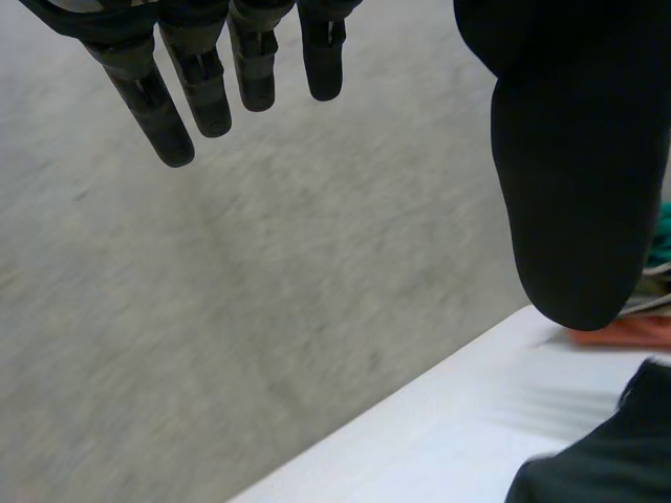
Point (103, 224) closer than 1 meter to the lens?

Yep.

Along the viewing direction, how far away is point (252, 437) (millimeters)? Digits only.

631

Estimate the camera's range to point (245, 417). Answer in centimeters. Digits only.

63.1

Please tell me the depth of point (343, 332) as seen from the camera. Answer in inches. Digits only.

28.8

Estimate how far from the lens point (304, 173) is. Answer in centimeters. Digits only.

74.8

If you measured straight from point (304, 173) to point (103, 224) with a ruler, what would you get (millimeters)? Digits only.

337

